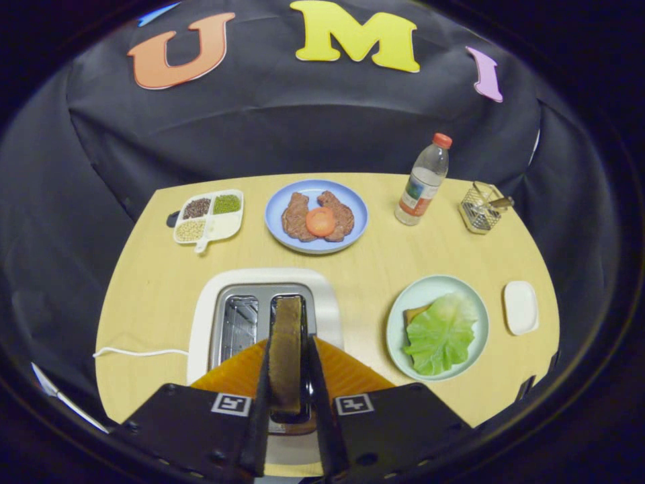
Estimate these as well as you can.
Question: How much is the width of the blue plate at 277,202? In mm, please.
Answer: 211 mm wide.

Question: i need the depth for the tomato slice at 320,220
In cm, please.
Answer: Estimated at 40.7 cm.

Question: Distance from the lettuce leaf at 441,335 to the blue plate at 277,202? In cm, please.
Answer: Roughly 42.5 cm in a straight line.

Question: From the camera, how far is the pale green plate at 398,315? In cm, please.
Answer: 29.2 cm from the camera.

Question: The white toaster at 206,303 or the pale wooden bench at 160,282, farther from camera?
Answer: That's the pale wooden bench.

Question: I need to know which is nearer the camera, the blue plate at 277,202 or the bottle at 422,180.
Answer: The bottle, it seems.

